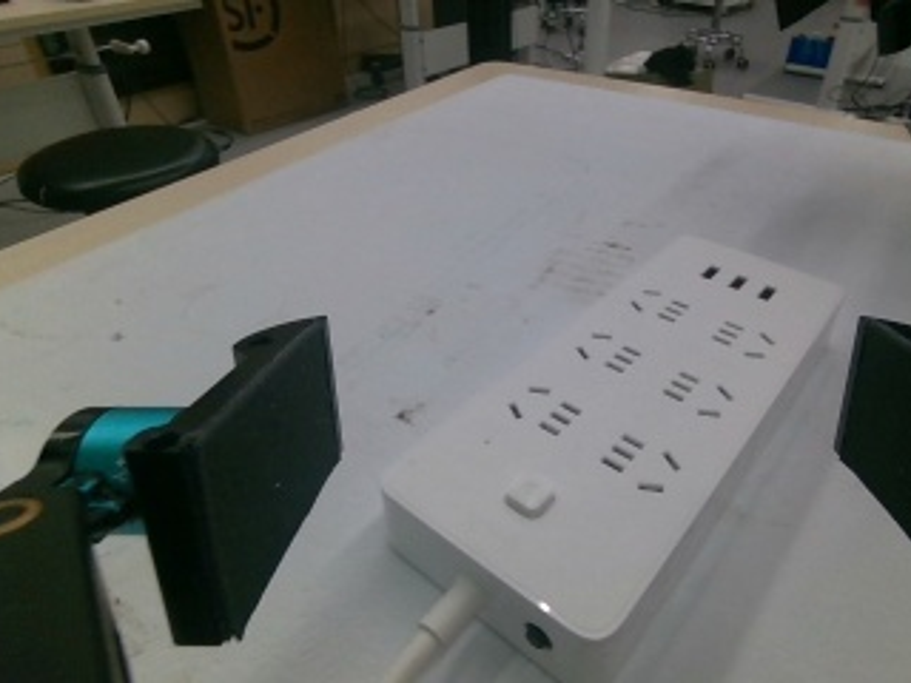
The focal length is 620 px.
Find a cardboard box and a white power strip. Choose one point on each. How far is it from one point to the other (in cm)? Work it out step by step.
Cardboard box: pixel (271, 55), depth ≈ 240.6 cm
White power strip: pixel (627, 428), depth ≈ 21.3 cm
Gap in the image plane ≈ 156.2 cm
Depth gap = 240.6 − 21.3 = 219.3 cm
Total distance = √(gap in the image plane² + depth gap²) = √(156.2² + 219.3²) = 269.2 cm
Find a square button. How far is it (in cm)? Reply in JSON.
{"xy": [530, 502], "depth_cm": 18.5}
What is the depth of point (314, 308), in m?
0.32
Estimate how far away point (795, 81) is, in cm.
309.9
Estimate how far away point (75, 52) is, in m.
1.51
